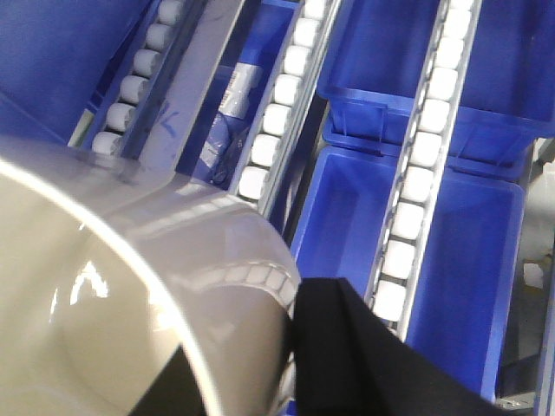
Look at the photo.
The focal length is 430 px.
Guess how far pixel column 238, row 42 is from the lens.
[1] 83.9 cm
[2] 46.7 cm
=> 2
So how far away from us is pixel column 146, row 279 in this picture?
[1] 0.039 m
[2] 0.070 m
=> 2
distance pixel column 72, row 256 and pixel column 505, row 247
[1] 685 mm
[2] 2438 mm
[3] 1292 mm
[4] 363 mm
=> 1
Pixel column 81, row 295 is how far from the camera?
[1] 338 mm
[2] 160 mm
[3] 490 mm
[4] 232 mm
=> 2
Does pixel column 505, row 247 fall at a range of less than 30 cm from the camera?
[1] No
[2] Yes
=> 1
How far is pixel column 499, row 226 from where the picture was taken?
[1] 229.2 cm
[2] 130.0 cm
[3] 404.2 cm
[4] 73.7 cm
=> 4
